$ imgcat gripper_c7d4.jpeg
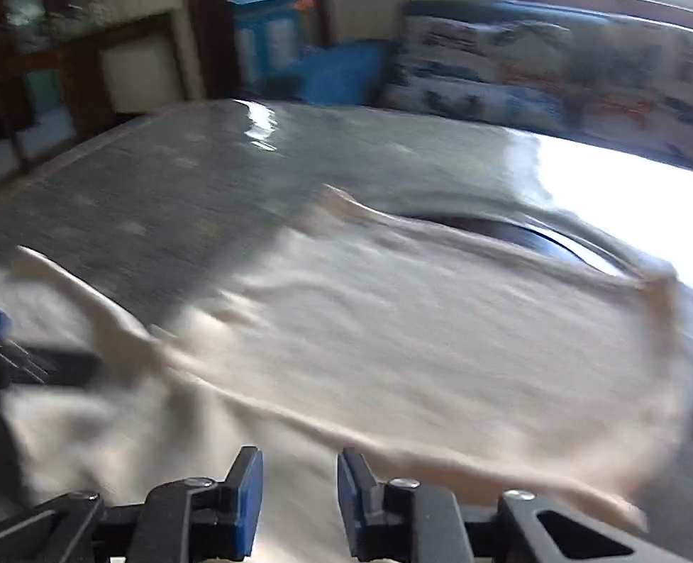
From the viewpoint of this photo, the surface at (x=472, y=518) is 9 cm away.
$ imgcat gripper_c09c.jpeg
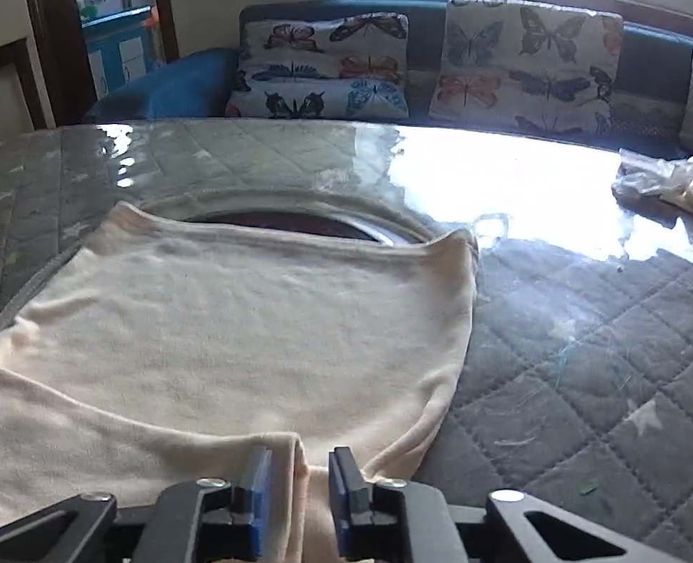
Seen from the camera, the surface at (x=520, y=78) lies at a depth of 157 cm.
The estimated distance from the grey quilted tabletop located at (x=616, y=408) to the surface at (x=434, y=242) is 16 cm.
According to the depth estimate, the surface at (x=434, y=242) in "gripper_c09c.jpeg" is 35 cm from the camera.
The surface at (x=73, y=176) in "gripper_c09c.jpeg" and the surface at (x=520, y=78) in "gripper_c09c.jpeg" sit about 147 cm from each other.
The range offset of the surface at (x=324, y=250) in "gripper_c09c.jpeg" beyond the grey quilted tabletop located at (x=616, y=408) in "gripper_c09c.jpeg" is 12 cm.
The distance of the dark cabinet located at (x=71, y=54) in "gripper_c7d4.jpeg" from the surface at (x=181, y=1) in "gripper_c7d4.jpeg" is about 63 cm.
